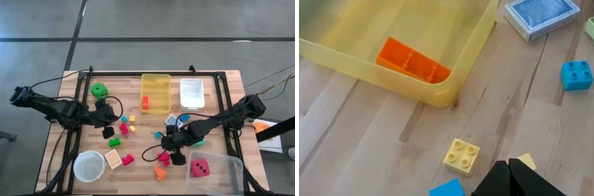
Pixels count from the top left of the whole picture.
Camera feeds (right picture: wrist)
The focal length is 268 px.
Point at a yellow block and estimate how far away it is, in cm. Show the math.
Position in the image: (462, 155)
Endpoints: (448, 150), (475, 162)
Apparent size = √((475 - 448)² + (162 - 150)²) = 30 px
Actual size ≈ 3.3 cm
Depth = focal length · actual size / apparent size = 268 · 3.3 / 30 = 29.5 cm
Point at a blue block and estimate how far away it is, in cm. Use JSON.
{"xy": [446, 195], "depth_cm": 26.4}
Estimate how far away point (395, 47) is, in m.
0.31
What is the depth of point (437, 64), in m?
0.33
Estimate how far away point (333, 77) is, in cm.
36.7
